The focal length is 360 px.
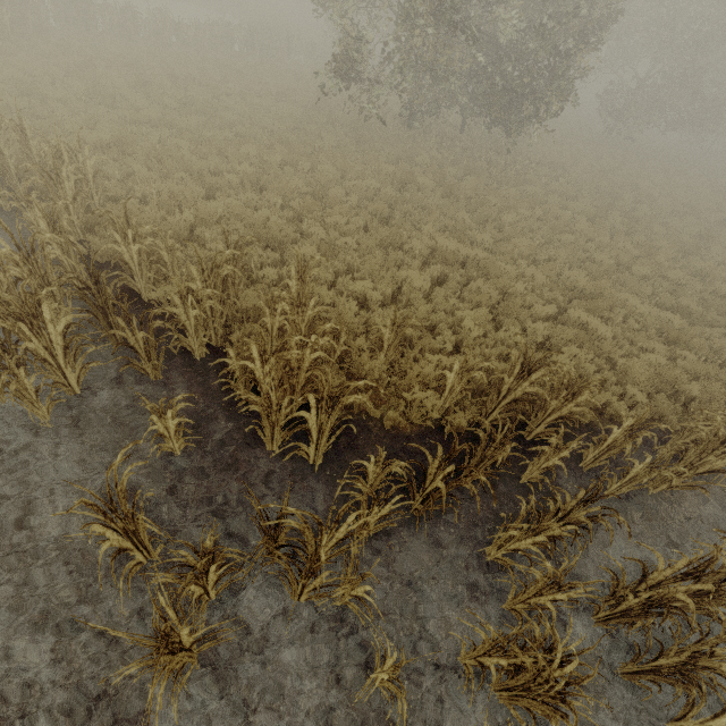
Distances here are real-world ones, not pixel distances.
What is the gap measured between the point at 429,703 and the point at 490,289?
7.75m

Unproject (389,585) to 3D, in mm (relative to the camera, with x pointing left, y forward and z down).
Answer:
(-325, 4422, 2715)

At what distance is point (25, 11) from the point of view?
17078 mm

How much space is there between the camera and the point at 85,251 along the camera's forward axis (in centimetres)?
665

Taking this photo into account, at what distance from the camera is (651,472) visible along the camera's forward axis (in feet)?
17.0

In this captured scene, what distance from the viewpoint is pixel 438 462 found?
421 cm

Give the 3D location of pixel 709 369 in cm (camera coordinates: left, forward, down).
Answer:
(-767, 804, 14)

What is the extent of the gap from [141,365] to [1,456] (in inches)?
74.6

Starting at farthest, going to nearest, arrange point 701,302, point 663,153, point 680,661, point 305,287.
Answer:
point 663,153 > point 701,302 > point 305,287 > point 680,661

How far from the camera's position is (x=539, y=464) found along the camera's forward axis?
211 inches

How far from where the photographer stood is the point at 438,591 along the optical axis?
448 centimetres

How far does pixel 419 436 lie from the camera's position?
6.00 metres

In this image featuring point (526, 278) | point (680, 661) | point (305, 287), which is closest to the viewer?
point (680, 661)

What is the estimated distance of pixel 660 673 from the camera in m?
3.79

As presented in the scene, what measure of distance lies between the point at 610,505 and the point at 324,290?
6.25 m

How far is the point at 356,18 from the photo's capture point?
30562 mm

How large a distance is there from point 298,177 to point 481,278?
713 centimetres

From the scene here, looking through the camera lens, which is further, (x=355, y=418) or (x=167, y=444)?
(x=355, y=418)

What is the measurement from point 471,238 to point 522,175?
25.5ft

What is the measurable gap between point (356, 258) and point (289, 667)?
24.9ft

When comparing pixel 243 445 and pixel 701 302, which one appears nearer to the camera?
pixel 243 445

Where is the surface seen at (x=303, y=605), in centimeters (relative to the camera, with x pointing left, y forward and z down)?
(68, 412, 275)
